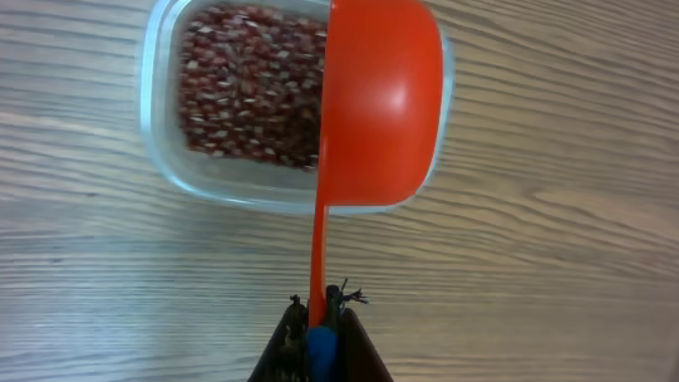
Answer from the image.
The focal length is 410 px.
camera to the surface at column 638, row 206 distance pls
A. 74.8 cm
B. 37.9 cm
B
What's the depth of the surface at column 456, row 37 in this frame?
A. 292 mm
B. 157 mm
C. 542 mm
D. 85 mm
A
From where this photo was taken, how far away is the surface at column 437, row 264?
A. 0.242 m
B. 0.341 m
B
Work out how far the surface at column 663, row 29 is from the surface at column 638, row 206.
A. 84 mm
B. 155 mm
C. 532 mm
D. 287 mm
B
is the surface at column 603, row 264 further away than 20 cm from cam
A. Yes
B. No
A
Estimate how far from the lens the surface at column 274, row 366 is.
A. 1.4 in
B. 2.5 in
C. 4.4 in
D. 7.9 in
B
